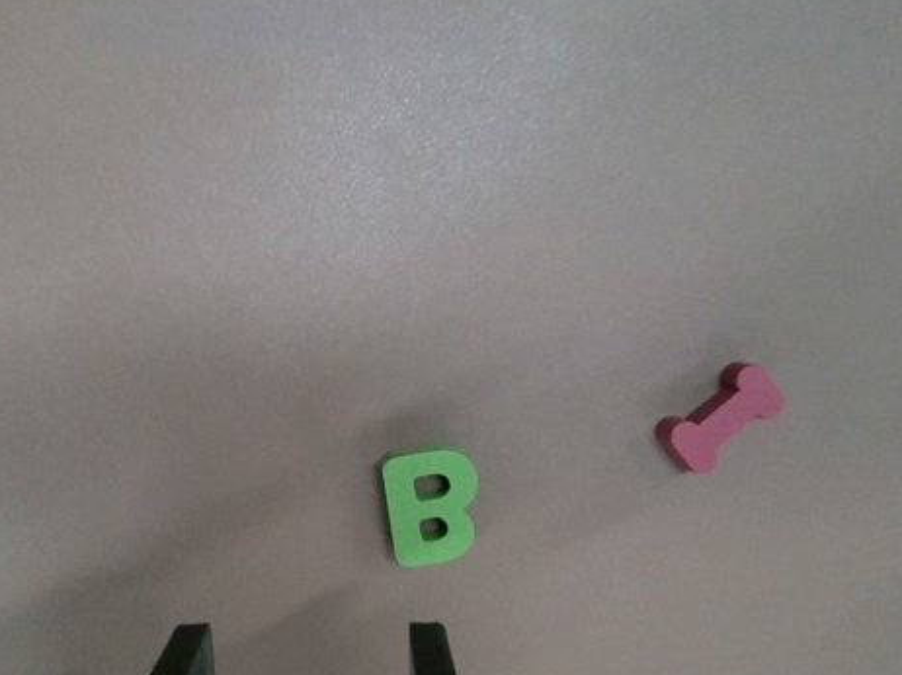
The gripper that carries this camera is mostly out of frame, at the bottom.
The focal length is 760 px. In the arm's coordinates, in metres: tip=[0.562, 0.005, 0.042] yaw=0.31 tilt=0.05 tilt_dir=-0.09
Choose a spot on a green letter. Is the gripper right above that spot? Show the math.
Green letter: at (430, 484)
Spot straight below the gripper: (310, 581)
Error right in the image ≈ 0.033 m
Error up in the image ≈ 0.027 m
Image right, in the arm's axes = (cos(yaw), sin(yaw)) = (cos(0.31), sin(0.31)) = (0.952, 0.305)
Image up, in the arm's axes = (-sin(yaw), cos(yaw)) = (-0.305, 0.952)
Move = error right × image right + error up × image up = 0.033 × (0.952, 0.305) + 0.027 × (-0.305, 0.952) = (0.023, 0.036) m
New position = tip + move = (0.562, 0.005) + (0.023, 0.036) = (0.585, 0.041) m
Length of the move = √(0.023² + 0.036²) = 0.043 m
Lined up (within 0.02 m)? 0.043 ≥ 0.02, so no
